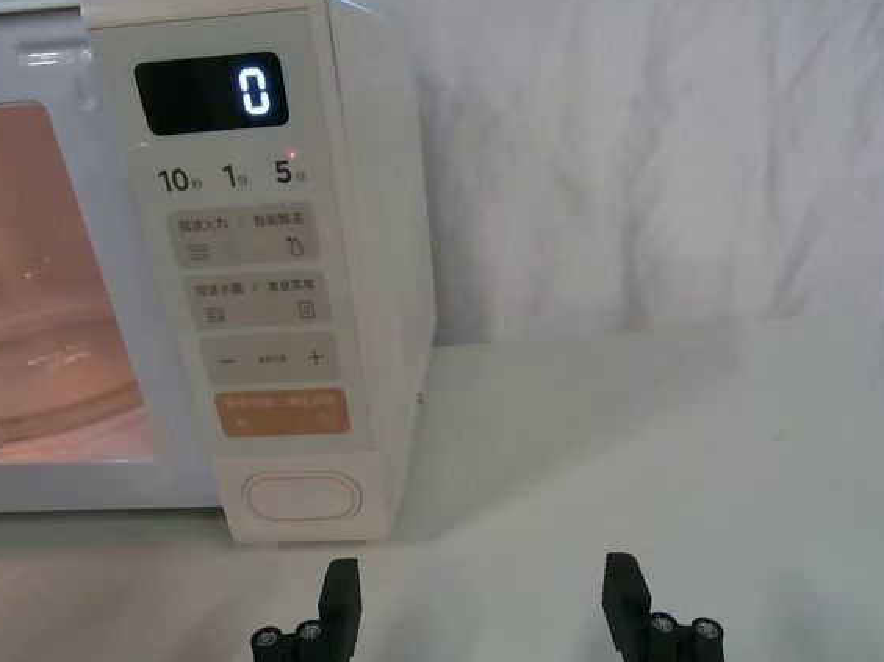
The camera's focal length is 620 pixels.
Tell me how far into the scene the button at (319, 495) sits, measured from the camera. 11.4 inches.
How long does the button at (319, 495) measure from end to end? 2.2 inches.
